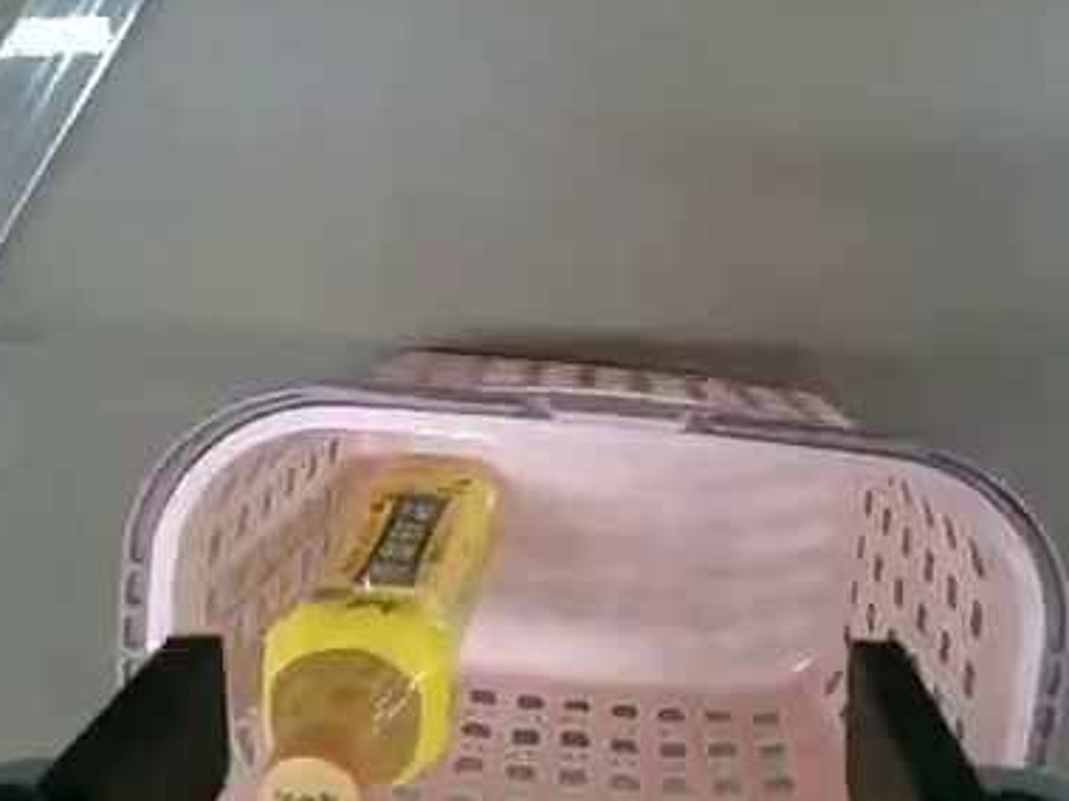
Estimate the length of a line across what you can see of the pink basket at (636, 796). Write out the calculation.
True span ≈ 30.0 cm
Opposite edges: (122, 658), (1064, 658)
Span in pixels = 1064 − 122 = 942 px
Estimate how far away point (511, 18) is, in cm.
48.3
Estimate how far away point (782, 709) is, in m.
0.500
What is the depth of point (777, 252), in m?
0.500
